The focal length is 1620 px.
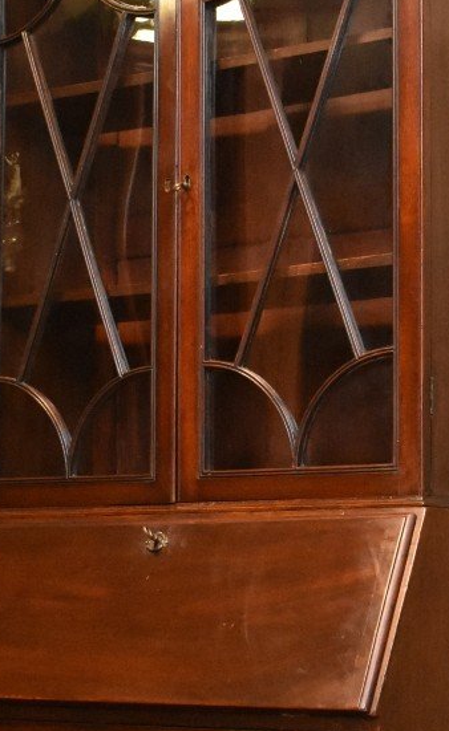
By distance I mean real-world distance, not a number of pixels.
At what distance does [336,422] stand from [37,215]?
2.12 ft

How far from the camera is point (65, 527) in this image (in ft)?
8.12

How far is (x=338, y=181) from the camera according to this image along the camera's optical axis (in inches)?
92.9

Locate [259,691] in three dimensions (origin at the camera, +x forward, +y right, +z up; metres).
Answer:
(2.14, 0.05, -0.44)

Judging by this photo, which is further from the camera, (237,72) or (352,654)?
(237,72)

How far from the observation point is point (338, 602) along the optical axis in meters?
2.15

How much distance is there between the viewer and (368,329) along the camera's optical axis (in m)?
2.30

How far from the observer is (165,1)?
8.30 ft

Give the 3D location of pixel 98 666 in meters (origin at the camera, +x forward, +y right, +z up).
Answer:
(2.30, -0.18, -0.43)

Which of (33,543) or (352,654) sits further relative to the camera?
(33,543)

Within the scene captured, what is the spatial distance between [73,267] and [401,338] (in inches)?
23.2

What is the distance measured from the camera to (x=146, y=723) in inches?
88.3

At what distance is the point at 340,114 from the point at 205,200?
9.5 inches

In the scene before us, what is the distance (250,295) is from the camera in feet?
7.93

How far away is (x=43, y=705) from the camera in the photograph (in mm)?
2335

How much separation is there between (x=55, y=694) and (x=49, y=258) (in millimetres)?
707

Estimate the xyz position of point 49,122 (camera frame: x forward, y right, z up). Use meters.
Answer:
(2.63, -0.28, 0.38)

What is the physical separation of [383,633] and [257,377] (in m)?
0.47

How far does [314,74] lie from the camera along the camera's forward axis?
7.90ft

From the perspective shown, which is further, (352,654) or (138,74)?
(138,74)

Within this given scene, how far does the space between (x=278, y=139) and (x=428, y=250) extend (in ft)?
0.99
